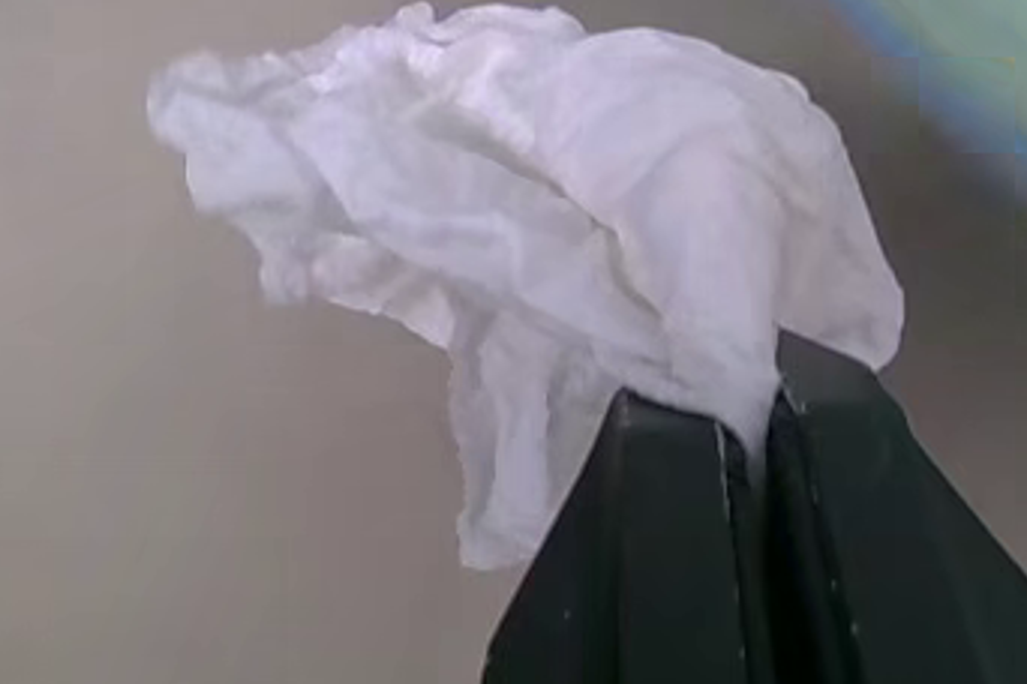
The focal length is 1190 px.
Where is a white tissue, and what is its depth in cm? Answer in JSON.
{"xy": [602, 214], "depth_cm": 8.9}
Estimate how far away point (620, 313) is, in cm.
8.5
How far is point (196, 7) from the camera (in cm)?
16.5
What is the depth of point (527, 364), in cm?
9.5
